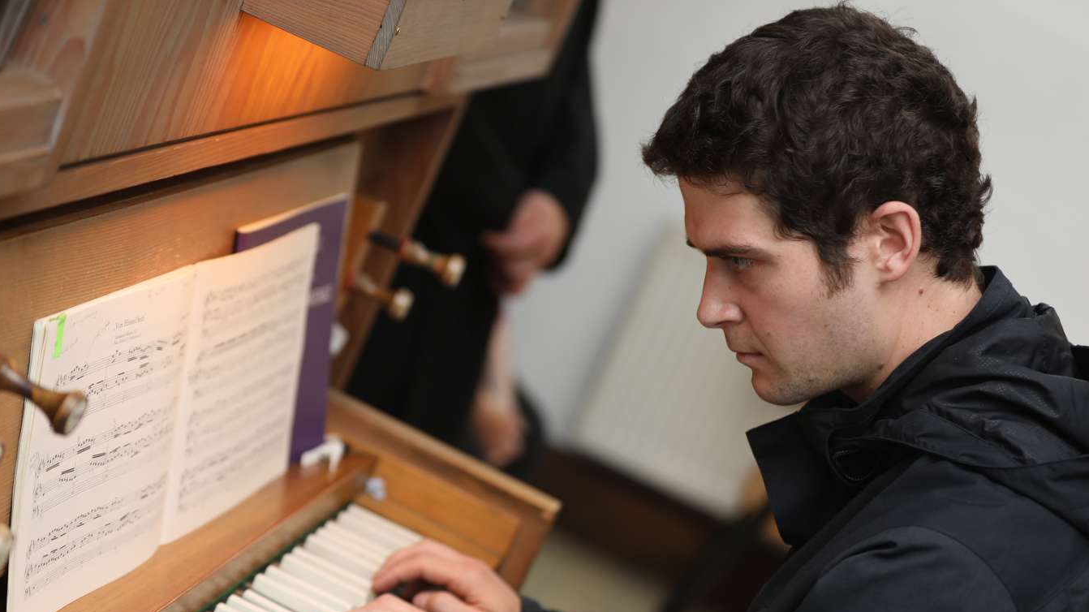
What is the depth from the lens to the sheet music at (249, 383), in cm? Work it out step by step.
Opposite edges: (312, 224), (163, 542)
Real size parallel to the image plane ≈ 28.1 cm
Apparent size = √((312 − 163)² + (542 − 224)²) = 351 px
Focal length ≈ 3000 px
Depth = focal length × real size / apparent size = 3000 × 28.1 / 351 = 240.2 cm
